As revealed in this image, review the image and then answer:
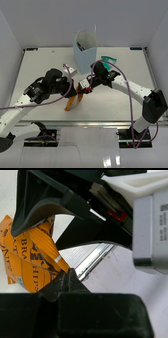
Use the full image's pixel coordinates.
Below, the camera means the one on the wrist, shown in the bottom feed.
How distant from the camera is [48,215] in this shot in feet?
0.412

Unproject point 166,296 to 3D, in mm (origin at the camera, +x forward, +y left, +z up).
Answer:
(570, -328, -169)

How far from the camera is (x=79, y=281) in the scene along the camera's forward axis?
0.102m

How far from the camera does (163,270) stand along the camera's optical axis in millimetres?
73

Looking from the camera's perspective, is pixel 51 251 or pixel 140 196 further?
pixel 51 251

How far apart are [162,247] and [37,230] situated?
112 mm

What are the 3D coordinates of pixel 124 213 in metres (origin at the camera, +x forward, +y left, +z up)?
(0.120, -0.034, 0.035)

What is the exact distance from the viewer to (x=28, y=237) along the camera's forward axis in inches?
6.12

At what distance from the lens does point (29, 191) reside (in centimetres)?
12.8

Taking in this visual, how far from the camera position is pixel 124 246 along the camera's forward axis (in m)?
0.156

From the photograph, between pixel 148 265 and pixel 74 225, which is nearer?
pixel 148 265

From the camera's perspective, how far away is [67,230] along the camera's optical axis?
20.9 centimetres

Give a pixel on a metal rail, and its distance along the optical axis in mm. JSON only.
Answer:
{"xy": [93, 259], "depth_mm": 436}

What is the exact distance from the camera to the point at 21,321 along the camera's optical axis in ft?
0.096

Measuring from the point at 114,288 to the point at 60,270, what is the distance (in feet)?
1.218

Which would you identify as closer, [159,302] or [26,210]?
[26,210]

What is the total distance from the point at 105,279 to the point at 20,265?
1.025ft

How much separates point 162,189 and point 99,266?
1.211 ft
